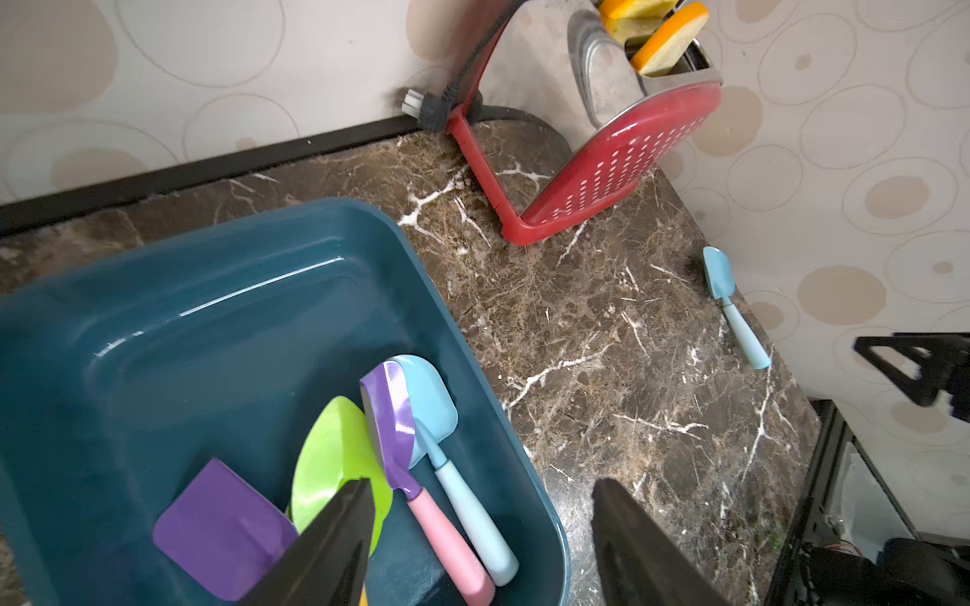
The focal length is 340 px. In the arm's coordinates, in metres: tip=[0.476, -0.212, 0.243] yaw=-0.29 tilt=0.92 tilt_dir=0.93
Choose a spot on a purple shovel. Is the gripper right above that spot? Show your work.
Purple shovel: pixel (385, 396)
Spot straight below the gripper: (376, 463)
Offset right in the image ≈ 0.000 m
Offset up in the image ≈ 0.046 m
Image right, in the arm's axes = (cos(yaw), sin(yaw)) = (cos(-0.29), sin(-0.29)) = (0.958, -0.286)
Image up, in the arm's axes = (-sin(yaw), cos(yaw)) = (0.286, 0.958)
Move = offset right × image right + offset up × image up = 0.000 × (0.958, -0.286) + 0.046 × (0.286, 0.958) = (0.013, 0.044) m
New position = tip + move = (0.476, -0.212) + (0.013, 0.044) = (0.489, -0.168) m
Distance to move = √(0.013² + 0.044²) = 0.046 m
Lined up (within 0.02 m)? 0.046 ≥ 0.02, so no
